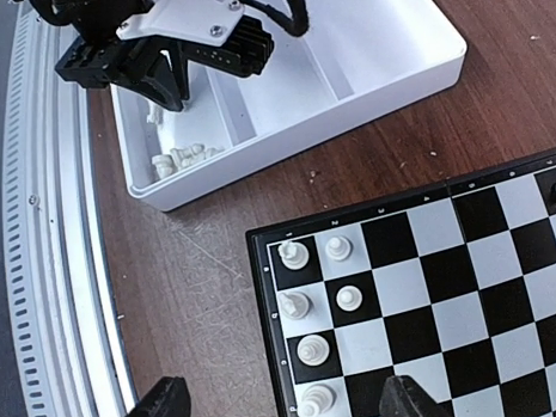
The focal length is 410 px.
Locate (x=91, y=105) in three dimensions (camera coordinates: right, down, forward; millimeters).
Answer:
(-190, -102, 373)

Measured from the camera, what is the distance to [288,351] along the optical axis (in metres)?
0.251

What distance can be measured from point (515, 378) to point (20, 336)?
40.5 centimetres

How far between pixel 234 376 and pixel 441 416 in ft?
0.725

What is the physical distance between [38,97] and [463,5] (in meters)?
0.454

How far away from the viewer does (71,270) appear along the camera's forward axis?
325 mm

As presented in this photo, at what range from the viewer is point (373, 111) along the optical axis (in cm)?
28.4

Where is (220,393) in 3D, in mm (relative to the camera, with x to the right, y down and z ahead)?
(-41, 133, 269)

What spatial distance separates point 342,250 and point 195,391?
0.487 ft

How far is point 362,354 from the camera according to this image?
0.786 feet

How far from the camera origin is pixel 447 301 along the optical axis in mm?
235

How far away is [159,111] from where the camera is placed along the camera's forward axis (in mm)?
338

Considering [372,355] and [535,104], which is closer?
[372,355]

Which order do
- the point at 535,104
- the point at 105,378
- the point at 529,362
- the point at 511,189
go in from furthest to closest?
the point at 105,378 > the point at 535,104 > the point at 511,189 > the point at 529,362

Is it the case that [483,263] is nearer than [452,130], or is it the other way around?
[483,263]

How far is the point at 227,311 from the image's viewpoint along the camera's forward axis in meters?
0.285

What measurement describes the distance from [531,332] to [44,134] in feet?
1.529

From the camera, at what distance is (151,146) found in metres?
0.326

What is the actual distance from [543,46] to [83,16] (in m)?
0.358

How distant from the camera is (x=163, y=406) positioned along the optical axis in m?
0.082

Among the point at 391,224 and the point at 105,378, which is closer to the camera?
the point at 391,224

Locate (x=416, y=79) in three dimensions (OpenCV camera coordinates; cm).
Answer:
(9.7, -8.9, 26.1)

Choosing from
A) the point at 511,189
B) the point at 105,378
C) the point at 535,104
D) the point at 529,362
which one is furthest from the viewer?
the point at 105,378
